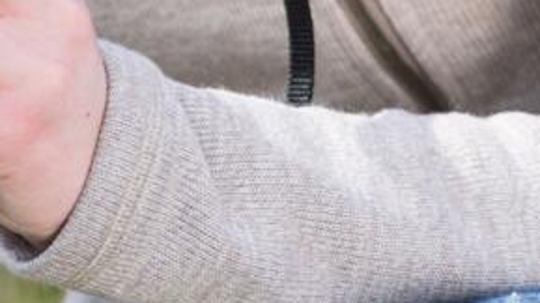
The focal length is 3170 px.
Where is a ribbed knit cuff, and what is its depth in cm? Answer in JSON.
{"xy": [101, 182], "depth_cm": 99.9}
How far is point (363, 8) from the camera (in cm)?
116.5
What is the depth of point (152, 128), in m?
1.003
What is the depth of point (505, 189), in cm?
105.0
